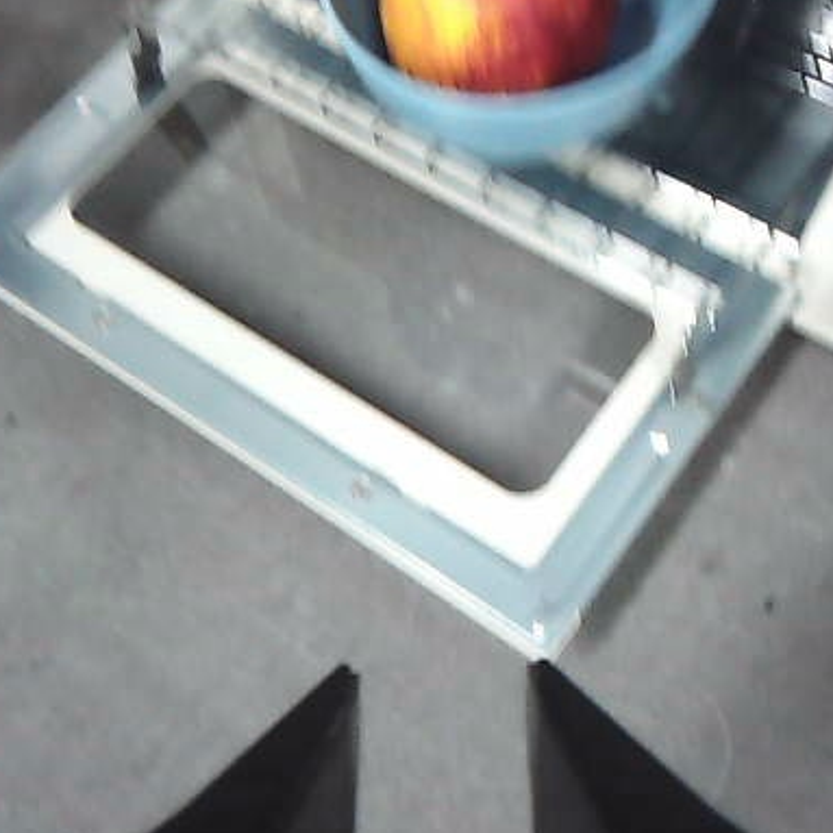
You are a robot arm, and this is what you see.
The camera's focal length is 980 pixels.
How far the fingers are from the bowl at pixel (529, 109)? Tell me briefly.

Around 22.7 centimetres to the bowl at pixel (529, 109).

What's the hand-relative offset to the apple at pixel (496, 7)? Tell me briefly.

Should be 1.7 centimetres to the right, 9.2 centimetres up and 22.4 centimetres forward.

